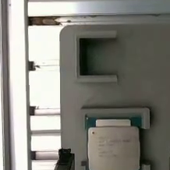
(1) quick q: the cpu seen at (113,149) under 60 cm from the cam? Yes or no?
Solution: Yes.
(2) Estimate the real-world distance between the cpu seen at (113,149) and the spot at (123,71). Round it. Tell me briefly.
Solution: 7 cm
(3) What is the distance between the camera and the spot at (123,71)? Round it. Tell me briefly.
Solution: Roughly 27 cm from the viewpoint.
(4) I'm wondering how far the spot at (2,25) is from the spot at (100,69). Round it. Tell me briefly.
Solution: Approximately 9 cm.
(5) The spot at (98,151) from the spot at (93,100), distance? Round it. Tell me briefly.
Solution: Around 4 cm, point to point.
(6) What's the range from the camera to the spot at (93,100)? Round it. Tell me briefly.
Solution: The depth is 27 cm.
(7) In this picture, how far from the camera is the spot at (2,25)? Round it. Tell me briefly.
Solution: The camera is 28 cm from the spot at (2,25).
